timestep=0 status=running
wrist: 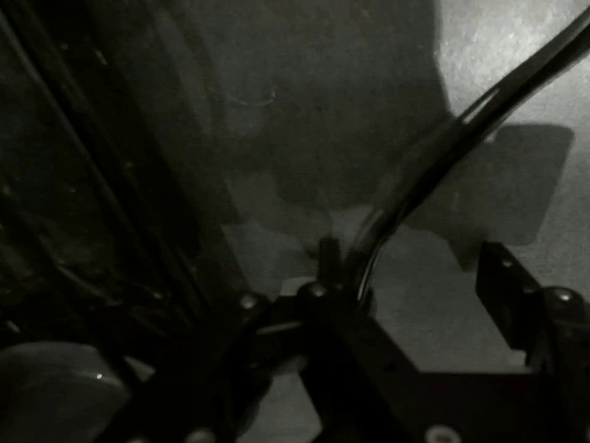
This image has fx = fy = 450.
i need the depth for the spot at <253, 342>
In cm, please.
11.4
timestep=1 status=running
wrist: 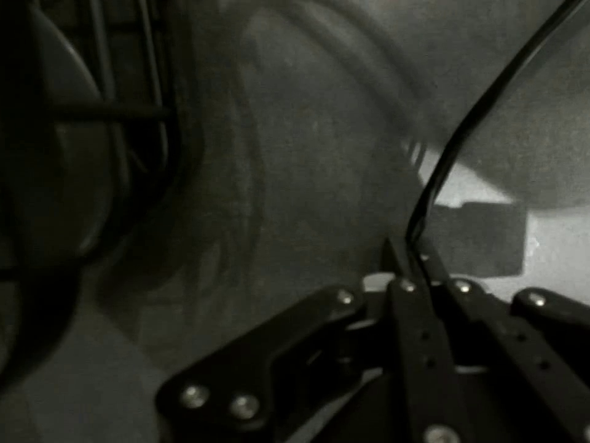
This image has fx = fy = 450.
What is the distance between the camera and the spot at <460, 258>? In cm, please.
17.8
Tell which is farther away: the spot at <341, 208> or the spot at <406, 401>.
spot at <341, 208>
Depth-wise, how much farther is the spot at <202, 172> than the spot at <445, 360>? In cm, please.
10.1
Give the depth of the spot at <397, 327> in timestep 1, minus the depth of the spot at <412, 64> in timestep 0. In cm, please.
-4.2
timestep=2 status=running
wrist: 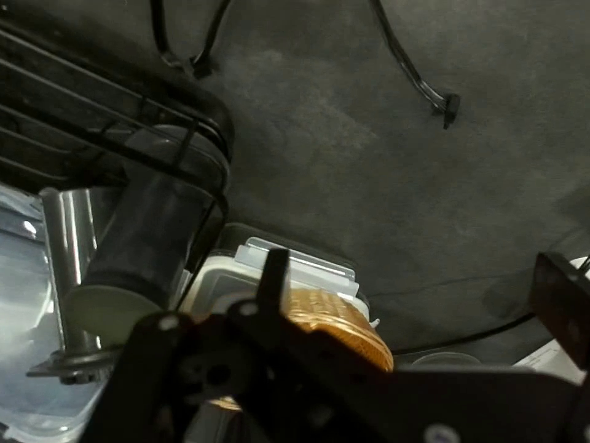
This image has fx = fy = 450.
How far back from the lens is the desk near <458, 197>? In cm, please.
42.1
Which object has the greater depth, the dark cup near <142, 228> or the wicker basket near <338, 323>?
wicker basket
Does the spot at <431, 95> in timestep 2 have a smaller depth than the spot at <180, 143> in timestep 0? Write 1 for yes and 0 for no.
0
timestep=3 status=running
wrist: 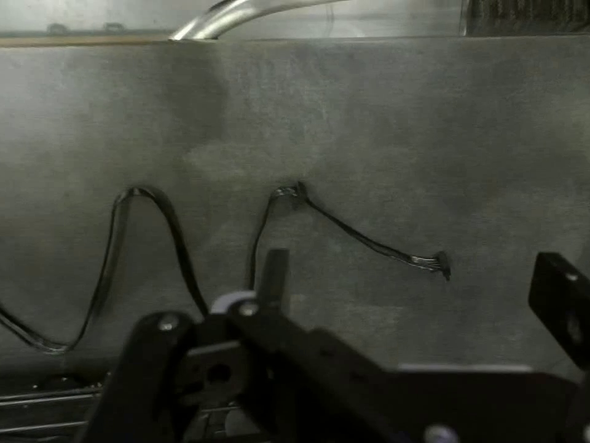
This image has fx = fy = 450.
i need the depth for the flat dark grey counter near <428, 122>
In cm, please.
37.3
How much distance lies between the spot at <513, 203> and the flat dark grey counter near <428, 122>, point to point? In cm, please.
12.7
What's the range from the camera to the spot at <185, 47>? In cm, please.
33.0
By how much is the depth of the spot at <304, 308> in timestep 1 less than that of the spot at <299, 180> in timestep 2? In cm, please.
31.1
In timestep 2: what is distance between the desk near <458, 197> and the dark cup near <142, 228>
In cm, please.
28.3
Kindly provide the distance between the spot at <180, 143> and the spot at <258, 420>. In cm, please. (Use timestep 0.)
16.3
